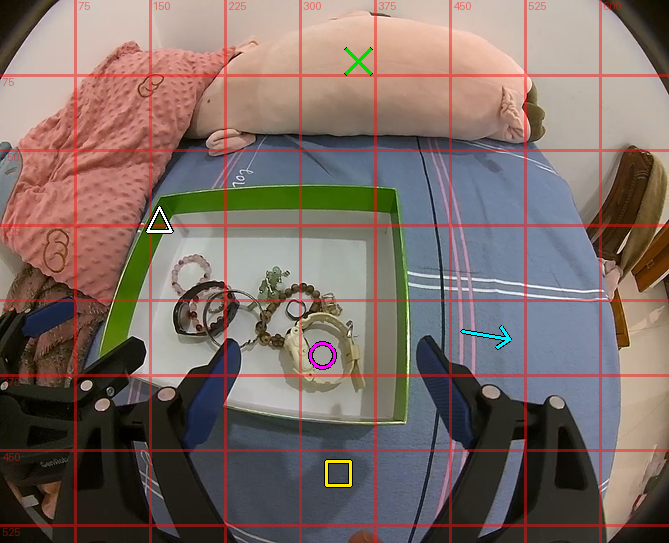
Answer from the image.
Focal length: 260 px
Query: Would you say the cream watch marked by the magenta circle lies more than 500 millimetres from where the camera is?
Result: No
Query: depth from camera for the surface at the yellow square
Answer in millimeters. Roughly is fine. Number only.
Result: 180
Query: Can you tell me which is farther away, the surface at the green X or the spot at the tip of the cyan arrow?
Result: surface at the green X
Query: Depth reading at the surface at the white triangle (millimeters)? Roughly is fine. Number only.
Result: 260
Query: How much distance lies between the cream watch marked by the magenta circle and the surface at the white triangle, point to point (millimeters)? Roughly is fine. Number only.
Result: 248
